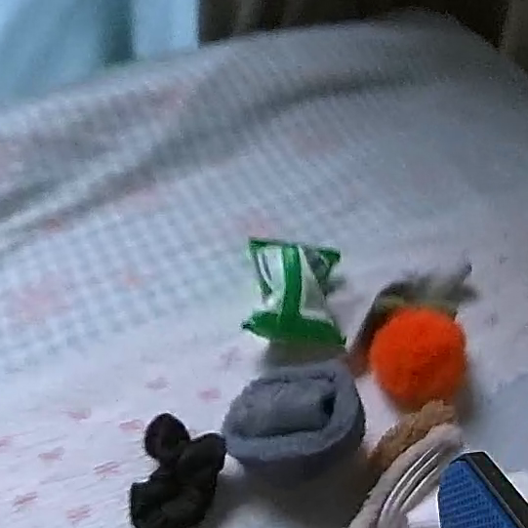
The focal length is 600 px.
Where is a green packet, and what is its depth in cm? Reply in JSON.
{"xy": [290, 292], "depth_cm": 44.5}
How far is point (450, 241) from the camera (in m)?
0.515
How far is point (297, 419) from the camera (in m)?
0.347
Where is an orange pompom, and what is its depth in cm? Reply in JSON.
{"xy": [418, 353], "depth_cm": 40.6}
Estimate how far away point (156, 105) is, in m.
0.605
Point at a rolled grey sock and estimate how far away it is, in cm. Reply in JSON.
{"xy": [290, 423], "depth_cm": 34.8}
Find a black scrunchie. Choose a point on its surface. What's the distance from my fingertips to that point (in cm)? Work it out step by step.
Where the fingertips would meet: at (188, 453), depth ≈ 13.1 cm
Black scrunchie: at (176, 493), depth ≈ 36.3 cm
Forward = object depth - fingertip depth = 36.3 - 13.1 = 23.2 cm
Right of the fingertips ≈ -0.8 cm
Down from the fingertips ≈ 8.8 cm
Straight-line distance = √(forward² + right² + down²) = √(23.2² + (-0.8)² + 8.8²) = 24.8 cm
